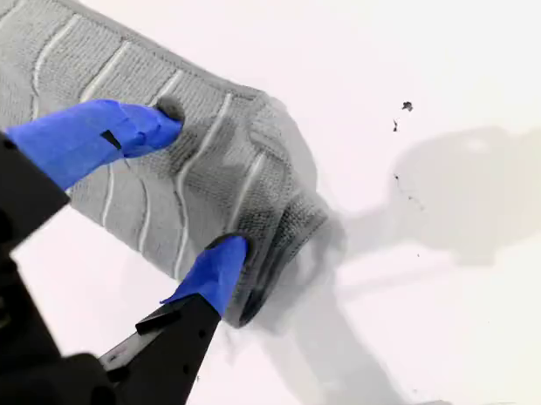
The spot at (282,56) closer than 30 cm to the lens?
yes

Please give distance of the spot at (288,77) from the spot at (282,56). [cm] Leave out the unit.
0.9

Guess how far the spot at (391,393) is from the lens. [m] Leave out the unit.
0.182

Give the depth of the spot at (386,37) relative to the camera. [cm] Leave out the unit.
14.1

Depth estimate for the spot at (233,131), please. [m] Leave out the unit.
0.152

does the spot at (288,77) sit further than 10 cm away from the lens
yes

